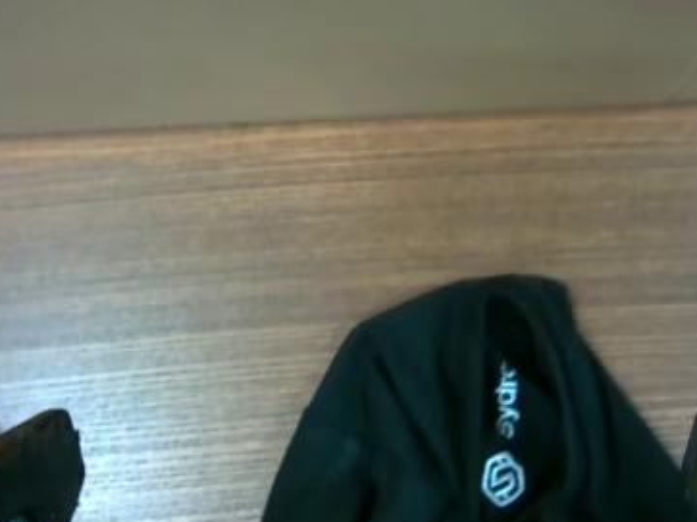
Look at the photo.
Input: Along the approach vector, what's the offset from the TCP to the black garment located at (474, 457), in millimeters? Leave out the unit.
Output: 111
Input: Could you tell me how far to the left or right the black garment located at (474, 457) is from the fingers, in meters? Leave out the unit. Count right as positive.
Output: 0.035
